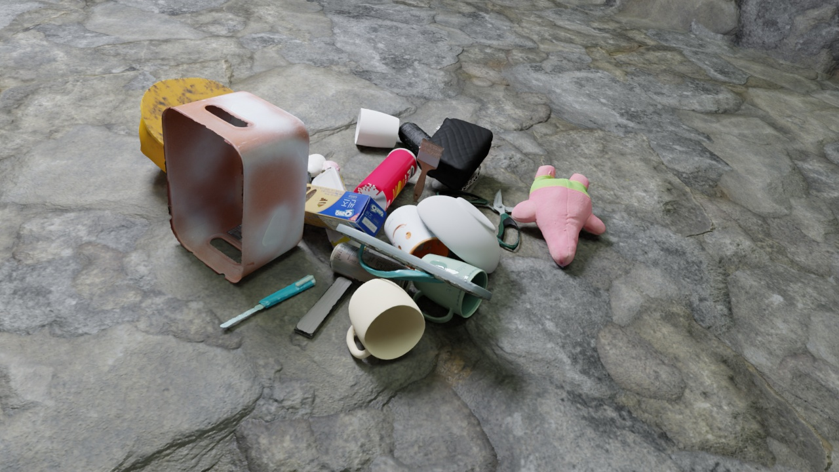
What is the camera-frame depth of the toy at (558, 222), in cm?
118.4
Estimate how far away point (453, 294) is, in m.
0.940
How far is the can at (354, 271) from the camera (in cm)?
100.6
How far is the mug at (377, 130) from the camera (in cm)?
137.9
